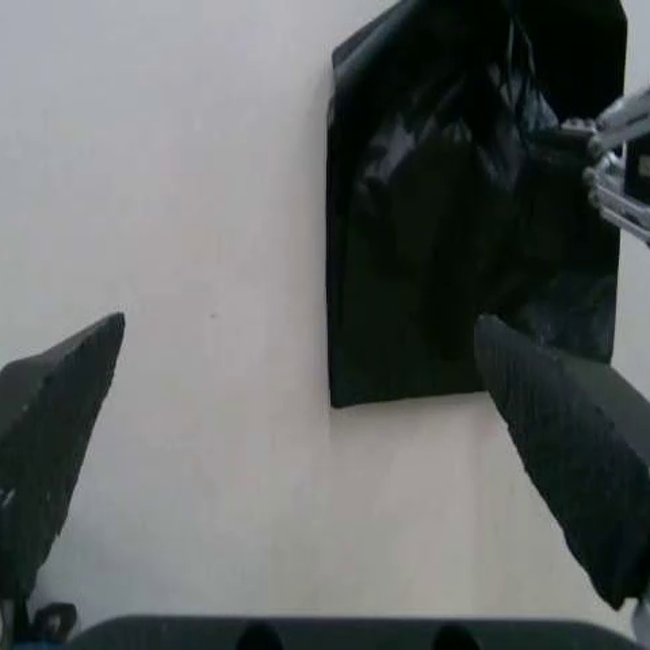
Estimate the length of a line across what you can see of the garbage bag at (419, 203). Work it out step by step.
Real size ≈ 28.6 cm
Endpoints: (327, 203), (587, 203)
Size in the image = 587 - 327 = 260 px
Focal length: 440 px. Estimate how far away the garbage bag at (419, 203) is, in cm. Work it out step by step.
Depth = focal length · real size / size in the image = 440 · 28.6 / 260 = 48.4 cm
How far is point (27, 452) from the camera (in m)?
0.083
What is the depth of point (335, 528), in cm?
59.0
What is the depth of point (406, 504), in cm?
58.8
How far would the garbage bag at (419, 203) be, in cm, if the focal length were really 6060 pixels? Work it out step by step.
Depth = focal length · real size / size in the image = 6060 · 28.6 / 260 = 666.6 cm
